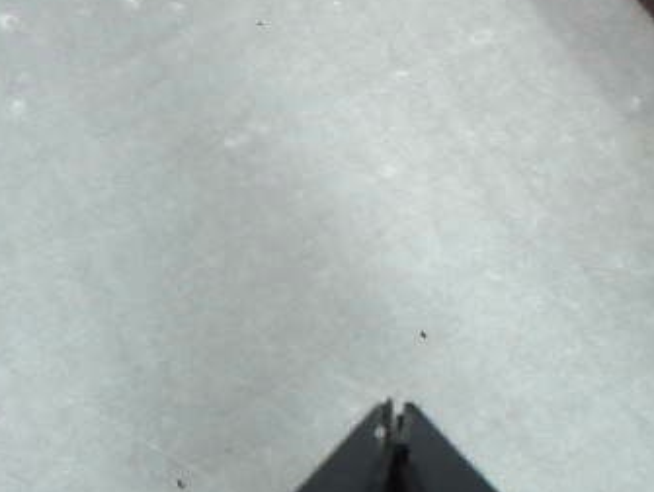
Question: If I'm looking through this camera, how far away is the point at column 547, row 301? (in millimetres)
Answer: That's 479 millimetres.

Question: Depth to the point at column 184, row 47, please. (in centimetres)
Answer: Roughly 58.7 centimetres.

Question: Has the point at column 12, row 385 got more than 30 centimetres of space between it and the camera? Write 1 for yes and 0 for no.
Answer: 1

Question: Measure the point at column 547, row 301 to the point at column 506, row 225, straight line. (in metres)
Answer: About 0.052 metres, straight-line.

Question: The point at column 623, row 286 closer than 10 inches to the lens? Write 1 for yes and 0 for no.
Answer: 0

